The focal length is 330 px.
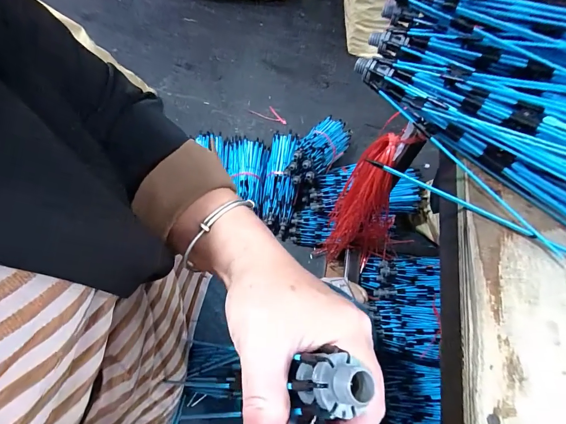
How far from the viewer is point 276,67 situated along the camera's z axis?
1426 mm

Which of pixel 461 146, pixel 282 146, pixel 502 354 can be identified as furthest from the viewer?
pixel 282 146

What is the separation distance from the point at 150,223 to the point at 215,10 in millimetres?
1865

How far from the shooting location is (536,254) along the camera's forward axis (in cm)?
26.0

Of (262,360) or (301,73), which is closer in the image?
(262,360)

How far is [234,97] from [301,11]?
0.63 meters

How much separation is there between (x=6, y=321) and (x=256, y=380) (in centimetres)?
10.3

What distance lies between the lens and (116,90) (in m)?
0.24

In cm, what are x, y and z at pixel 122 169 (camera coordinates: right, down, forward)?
(-10.5, -2.7, 21.5)

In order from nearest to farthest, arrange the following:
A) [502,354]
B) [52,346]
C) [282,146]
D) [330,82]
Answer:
[52,346], [502,354], [282,146], [330,82]

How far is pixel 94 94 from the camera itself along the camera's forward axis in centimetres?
21.2

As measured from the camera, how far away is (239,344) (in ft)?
0.52

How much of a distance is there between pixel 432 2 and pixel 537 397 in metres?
0.32

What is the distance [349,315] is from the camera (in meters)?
0.16

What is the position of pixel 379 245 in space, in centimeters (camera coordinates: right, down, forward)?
(25.8, 8.9, 87.8)

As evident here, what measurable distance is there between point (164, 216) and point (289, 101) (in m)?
1.25

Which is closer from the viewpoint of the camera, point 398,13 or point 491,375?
point 491,375

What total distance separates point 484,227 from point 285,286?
0.19 m

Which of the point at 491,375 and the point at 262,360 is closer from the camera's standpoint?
the point at 262,360

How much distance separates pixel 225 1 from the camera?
165.6 cm

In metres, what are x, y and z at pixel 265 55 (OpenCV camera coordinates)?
(-0.076, -0.687, 1.444)

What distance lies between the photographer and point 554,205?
27.1cm

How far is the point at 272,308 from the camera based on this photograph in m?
0.16
